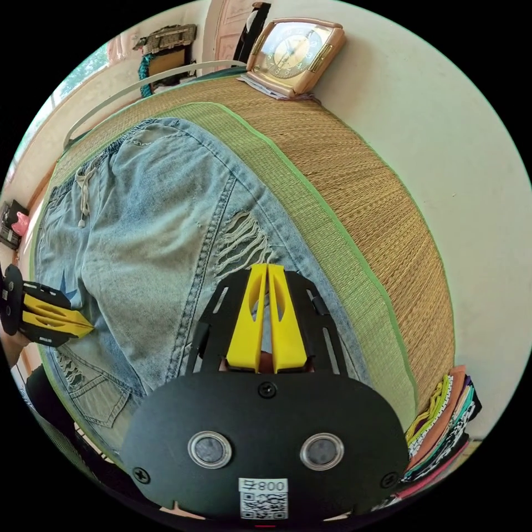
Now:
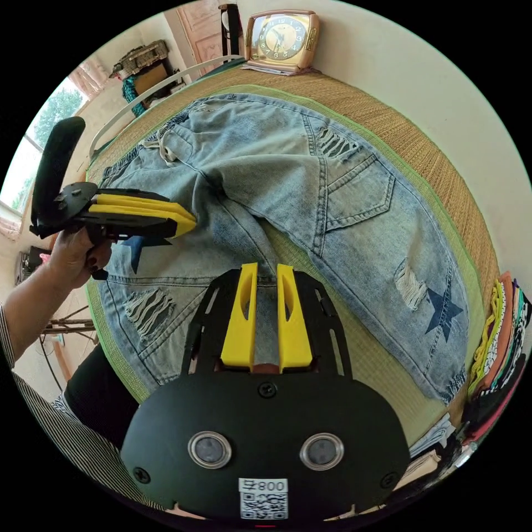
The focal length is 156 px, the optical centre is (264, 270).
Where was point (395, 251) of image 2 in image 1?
hidden
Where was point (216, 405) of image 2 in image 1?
on the gripper
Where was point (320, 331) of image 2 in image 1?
on the gripper
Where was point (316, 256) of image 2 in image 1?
hidden
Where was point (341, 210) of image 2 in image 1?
hidden
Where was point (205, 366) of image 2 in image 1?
on the gripper
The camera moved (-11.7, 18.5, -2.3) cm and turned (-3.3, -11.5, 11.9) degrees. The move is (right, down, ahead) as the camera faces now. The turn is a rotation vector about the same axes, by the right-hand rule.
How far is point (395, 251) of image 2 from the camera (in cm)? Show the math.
Match in image 1: hidden, so can't triangulate
Depth ~ 18.0 cm
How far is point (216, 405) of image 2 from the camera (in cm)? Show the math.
Match in image 1: it moves with the camera, so can't triangulate
Depth ~ 3.9 cm
